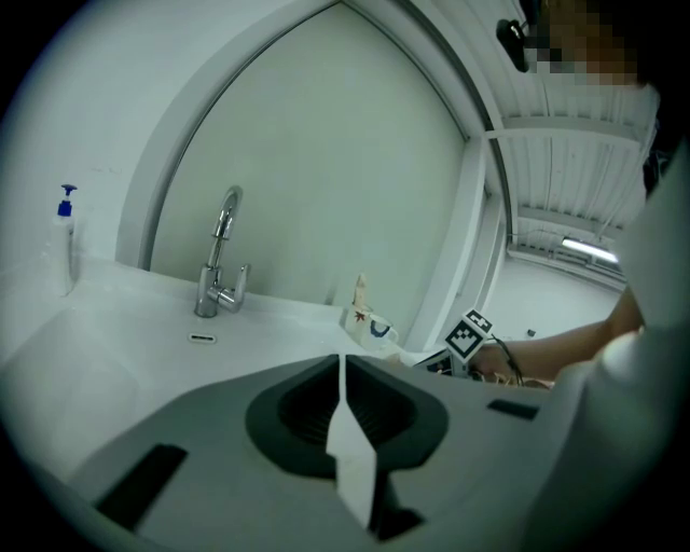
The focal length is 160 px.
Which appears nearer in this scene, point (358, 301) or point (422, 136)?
point (358, 301)

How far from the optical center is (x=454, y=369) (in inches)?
9.66

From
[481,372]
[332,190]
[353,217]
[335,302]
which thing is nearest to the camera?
[481,372]

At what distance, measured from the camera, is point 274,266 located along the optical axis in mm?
533

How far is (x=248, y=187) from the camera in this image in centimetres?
41.9

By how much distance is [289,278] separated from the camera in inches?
22.62

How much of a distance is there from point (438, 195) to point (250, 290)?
1.234m

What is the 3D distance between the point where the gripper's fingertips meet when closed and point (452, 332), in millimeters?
249

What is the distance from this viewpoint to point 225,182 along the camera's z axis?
0.379 m

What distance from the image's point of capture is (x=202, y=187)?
345mm

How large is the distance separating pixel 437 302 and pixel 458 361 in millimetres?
1033

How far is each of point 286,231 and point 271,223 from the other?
56mm

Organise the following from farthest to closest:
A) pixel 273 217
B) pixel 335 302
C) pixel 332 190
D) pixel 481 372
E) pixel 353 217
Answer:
pixel 335 302
pixel 353 217
pixel 332 190
pixel 273 217
pixel 481 372

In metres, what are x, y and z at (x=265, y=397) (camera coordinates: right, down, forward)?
(-0.030, 0.048, 0.051)

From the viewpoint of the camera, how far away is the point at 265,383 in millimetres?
62

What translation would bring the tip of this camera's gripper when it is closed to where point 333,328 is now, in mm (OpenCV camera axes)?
(-40, 117, 399)

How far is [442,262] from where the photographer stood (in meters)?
1.160

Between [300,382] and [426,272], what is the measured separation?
4.004 feet

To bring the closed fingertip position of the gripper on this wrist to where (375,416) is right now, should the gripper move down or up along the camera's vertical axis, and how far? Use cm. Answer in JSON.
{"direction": "down", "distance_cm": 2.3}

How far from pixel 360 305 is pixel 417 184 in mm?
789

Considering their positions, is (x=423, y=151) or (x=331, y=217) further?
(x=423, y=151)

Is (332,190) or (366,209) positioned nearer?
(332,190)

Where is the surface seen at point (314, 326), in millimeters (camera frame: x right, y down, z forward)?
(-87, 151, 469)

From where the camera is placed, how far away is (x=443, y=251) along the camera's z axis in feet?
3.821

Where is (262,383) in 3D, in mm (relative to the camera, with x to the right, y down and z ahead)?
(-37, 49, 62)

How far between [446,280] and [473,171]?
0.989m

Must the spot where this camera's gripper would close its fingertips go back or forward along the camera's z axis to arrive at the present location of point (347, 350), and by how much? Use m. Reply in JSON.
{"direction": "forward", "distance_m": 0.300}
